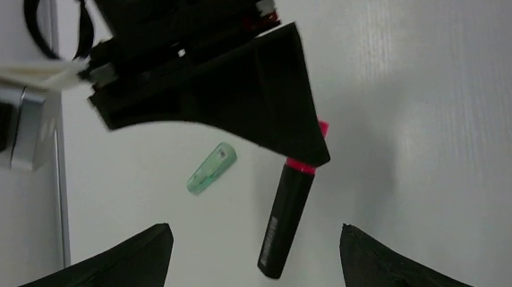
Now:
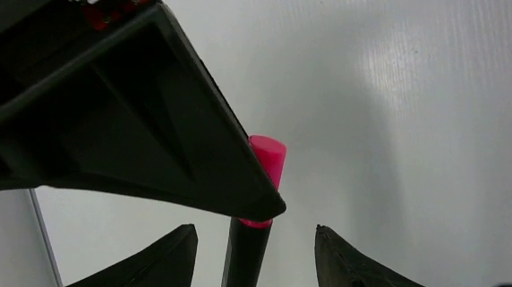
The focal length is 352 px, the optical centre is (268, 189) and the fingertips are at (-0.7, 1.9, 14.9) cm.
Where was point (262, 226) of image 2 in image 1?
[310, 173]
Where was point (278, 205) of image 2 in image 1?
[326, 156]
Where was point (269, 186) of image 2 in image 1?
[323, 142]
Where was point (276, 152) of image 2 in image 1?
[325, 123]
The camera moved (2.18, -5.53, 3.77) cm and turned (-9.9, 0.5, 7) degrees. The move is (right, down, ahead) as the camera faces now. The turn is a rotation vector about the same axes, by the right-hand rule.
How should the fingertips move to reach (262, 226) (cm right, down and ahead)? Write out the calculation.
Same point in image 1: (310, 173)
Lens distortion: small
Without the rotation = (310, 173) rotated by (9.9, -0.5, -7) degrees = (302, 106)
Disparity in y = 106 - 226 = -120 px
Pixels from centre = 106 - 189 = -83 px
Depth = (focal length · move down - pixels from centre · move ahead) / disparity = (352 · (-5.53) - (-83) · 3.77) / (-120) = (-1946.56 - (-312.91)) / (-120) = -1633.65 / (-120) = 13.6 cm
Right of the camera = (x - centre x) · depth / focal length = (262 - 268) · 13.6 / 352 = -0.2 cm
Down from the camera = (y - centre y) · depth / focal length = (226 - 189) · 13.6 / 352 = 1.4 cm
From the fingertips = (right, down, depth) - fingertips = (-0.2, 1.4, 13.6) - (-0.7, 1.9, 14.9) = (0.5, -0.5, -1.3) cm
Would the fingertips close on that exact spot? maybe
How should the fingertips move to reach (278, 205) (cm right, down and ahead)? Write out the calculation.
Same point in image 1: (326, 156)
Lens distortion: small
Without the rotation = (326, 156) rotated by (9.9, -0.5, -7) degrees = (316, 86)
Disparity in y = 86 - 205 = -119 px
Pixels from centre = 86 - 189 = -103 px
Depth = (focal length · move down - pixels from centre · move ahead) / disparity = (352 · (-5.53) - (-103) · 3.77) / (-119) = (-1946.56 - (-388.31)) / (-119) = -1558.25 / (-119) = 13.1 cm
Right of the camera = (x - centre x) · depth / focal length = (278 - 268) · 13.1 / 352 = 0.4 cm
Down from the camera = (y - centre y) · depth / focal length = (205 - 189) · 13.1 / 352 = 0.6 cm
From the fingertips = (right, down, depth) - fingertips = (0.4, 0.6, 13.1) - (-0.7, 1.9, 14.9) = (1.1, -1.3, -1.8) cm
Would the fingertips close on that exact spot? no
